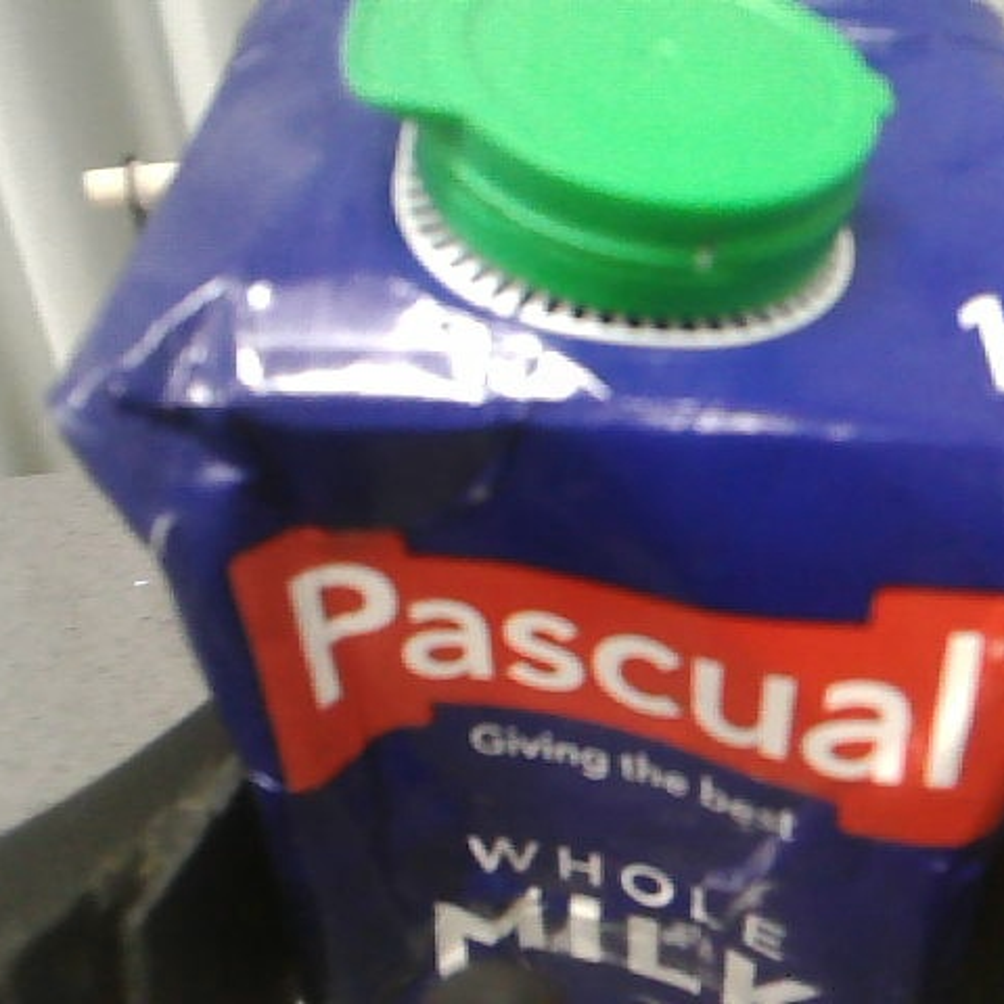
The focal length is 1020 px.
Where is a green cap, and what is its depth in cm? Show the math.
Pixel: (651, 157)
Opposite edges: (419, 158), (866, 158)
Size in pixels = 866 - 419 = 447 px
Physical size ~ 2.4 cm
Depth = focal length * physical size / size in pixels = 1020 * 2.4 / 447 = 5.5 cm
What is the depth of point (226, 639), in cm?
6.2
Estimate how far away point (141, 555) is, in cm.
46.3
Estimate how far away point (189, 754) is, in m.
0.08
